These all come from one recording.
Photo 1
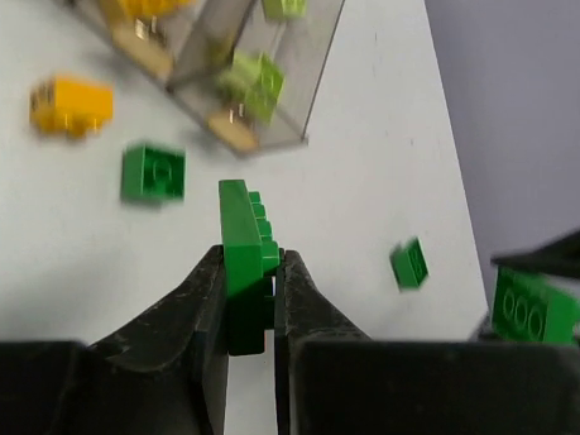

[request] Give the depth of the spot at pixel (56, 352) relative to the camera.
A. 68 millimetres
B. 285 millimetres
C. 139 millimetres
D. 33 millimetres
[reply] D
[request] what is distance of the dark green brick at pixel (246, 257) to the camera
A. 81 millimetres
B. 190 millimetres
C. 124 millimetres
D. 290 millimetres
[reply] C
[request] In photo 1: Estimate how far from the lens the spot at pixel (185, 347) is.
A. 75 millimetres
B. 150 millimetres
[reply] A
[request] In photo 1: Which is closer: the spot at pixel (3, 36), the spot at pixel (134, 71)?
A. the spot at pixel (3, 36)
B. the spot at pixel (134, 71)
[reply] A
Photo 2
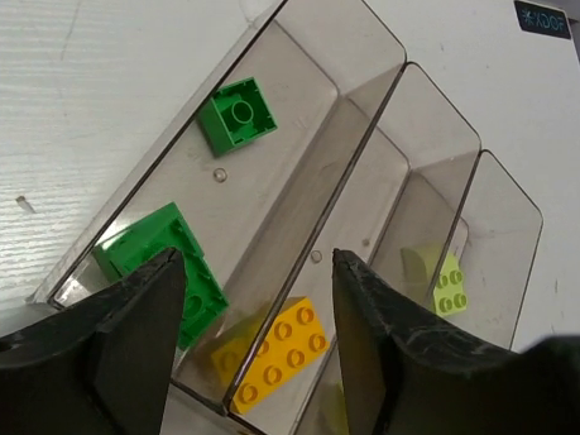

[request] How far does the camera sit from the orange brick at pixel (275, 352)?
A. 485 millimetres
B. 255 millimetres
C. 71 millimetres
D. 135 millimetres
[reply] B
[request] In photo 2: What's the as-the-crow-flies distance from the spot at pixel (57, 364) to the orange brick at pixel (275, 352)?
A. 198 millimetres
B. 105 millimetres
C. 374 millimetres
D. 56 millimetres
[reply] A
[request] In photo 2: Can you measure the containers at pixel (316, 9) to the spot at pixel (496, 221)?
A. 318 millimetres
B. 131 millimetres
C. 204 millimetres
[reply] C
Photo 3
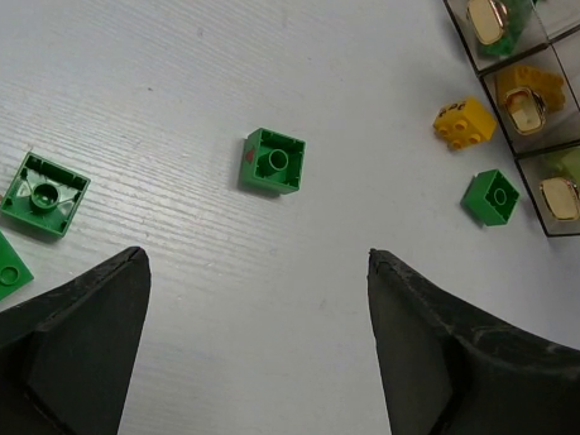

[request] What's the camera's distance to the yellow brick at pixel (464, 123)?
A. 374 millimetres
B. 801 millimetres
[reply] A
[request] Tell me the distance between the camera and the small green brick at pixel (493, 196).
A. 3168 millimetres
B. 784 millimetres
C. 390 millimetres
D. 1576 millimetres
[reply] C
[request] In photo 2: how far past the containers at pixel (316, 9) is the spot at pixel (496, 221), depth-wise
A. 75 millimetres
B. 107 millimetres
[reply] A
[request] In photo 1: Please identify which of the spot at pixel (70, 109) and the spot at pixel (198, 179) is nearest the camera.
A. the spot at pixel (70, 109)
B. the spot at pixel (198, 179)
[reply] A
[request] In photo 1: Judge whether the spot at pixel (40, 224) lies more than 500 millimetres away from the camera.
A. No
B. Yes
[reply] A
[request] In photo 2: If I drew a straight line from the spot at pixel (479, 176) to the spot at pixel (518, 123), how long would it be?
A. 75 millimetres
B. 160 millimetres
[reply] B
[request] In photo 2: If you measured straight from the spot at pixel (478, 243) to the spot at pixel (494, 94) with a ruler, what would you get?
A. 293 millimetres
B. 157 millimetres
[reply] B
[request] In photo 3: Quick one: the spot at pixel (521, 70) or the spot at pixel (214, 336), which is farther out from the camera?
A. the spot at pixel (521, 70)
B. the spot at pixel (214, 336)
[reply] A
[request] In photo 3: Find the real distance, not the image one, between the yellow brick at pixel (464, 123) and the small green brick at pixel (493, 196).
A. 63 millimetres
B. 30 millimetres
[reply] A
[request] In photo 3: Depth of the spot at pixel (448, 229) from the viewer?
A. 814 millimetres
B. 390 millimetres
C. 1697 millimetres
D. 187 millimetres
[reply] B
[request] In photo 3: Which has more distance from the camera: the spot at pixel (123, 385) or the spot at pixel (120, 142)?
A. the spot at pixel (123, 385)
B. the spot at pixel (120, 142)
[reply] B
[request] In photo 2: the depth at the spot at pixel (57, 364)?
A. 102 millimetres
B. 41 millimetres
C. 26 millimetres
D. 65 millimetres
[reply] D
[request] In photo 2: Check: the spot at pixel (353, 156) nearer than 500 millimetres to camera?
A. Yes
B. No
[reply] A
